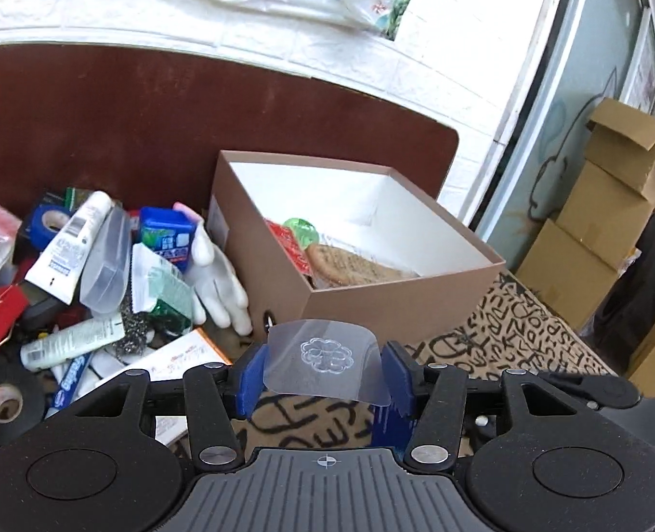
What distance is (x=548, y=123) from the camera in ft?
2.863

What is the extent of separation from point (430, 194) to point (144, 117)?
1.798 feet

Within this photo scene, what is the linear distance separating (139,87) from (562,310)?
4.734ft

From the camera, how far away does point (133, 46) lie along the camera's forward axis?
0.991 feet

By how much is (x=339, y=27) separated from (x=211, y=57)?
203mm

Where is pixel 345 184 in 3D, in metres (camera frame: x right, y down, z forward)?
(0.028, -0.130, 0.563)

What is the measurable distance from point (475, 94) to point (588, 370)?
60.5 cm

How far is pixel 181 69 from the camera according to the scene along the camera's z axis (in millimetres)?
349

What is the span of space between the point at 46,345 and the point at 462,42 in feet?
2.572

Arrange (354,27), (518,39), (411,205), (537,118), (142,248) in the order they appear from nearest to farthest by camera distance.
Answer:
(142,248) < (354,27) < (411,205) < (518,39) < (537,118)

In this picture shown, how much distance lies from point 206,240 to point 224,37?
0.263m

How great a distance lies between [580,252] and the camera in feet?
3.543

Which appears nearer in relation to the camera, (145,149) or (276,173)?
(145,149)

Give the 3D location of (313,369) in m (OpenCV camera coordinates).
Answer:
(-0.005, 0.040, 0.136)

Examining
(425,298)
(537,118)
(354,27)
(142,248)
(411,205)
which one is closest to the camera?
(142,248)

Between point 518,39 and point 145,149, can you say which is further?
point 518,39

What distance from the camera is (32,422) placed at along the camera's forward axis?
0.178 metres

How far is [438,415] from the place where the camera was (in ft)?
0.244

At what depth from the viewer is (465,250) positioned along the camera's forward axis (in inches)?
19.04

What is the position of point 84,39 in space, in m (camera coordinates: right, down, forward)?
(-0.273, -0.255, 0.274)

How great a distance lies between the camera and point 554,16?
63.1 cm

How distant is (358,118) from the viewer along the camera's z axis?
0.515m

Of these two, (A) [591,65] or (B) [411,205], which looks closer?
(B) [411,205]
